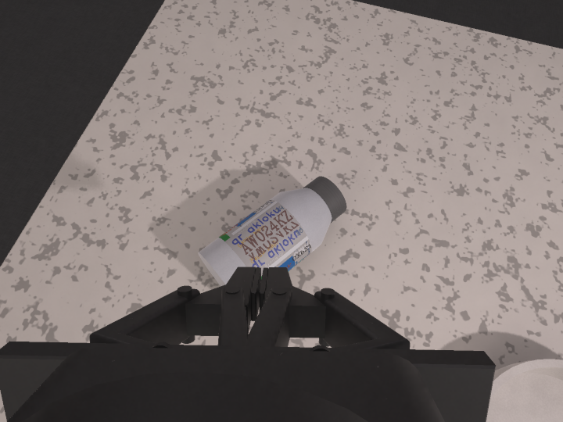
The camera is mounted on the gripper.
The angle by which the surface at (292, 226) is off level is 16°.
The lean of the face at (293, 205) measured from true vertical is 81°.
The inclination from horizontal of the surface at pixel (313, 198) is 25°.
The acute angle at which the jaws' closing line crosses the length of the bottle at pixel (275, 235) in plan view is 42°.
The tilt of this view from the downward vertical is 25°.
